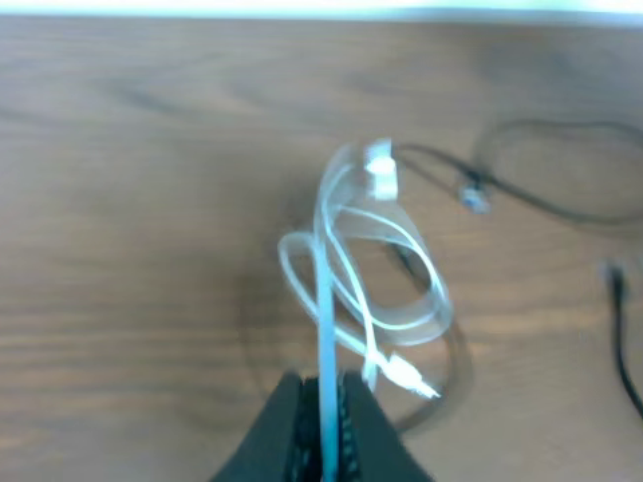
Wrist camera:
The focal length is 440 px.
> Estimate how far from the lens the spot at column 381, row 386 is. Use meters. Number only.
0.28
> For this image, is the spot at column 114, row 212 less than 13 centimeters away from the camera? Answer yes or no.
No.
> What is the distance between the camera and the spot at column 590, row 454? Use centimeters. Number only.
28
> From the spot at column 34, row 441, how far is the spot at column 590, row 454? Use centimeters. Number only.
34
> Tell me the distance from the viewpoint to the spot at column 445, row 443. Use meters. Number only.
0.27
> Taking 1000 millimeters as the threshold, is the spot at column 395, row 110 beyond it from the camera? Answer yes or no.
No.
